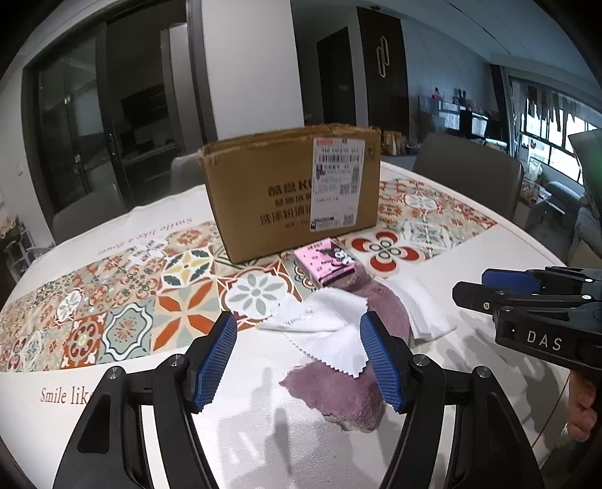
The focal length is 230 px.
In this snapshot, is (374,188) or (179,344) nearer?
(179,344)

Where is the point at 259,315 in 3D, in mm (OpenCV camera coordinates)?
(-41, 61, 233)

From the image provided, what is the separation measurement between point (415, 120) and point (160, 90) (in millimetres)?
3510

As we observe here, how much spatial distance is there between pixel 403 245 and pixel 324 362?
211 mm

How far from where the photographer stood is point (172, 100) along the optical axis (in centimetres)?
117.0

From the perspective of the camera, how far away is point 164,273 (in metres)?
0.308

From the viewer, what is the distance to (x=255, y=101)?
1.197 m

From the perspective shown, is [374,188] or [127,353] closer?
[127,353]

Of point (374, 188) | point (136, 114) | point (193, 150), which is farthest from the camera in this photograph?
point (136, 114)

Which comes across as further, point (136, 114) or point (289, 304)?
point (136, 114)

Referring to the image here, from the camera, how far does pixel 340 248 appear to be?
26.7cm

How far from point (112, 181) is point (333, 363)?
1803 millimetres

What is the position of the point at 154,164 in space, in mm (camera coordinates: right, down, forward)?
(-2011, -1283, 2597)

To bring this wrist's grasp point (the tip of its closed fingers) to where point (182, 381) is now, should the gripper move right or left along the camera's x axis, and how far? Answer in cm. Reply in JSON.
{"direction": "left", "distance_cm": 4.2}

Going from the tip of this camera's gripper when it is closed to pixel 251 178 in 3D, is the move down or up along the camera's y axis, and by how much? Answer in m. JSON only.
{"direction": "up", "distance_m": 0.121}

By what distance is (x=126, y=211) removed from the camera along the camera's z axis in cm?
61.0

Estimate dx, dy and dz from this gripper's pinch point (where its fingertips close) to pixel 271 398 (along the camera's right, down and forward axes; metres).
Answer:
(-0.021, 0.078, 0.027)

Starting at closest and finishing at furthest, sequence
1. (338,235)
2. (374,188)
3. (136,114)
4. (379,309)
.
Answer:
(379,309)
(374,188)
(338,235)
(136,114)

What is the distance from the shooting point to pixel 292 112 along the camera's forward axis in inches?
51.75

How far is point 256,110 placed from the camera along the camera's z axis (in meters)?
1.233

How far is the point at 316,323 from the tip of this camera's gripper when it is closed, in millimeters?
86

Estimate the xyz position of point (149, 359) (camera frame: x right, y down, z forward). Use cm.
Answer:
(-15.5, 10.8, 18.7)

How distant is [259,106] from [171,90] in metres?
0.681

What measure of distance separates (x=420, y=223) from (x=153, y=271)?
0.446 metres

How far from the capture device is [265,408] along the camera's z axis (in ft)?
0.496

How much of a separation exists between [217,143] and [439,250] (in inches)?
14.92

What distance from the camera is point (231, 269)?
0.301 meters
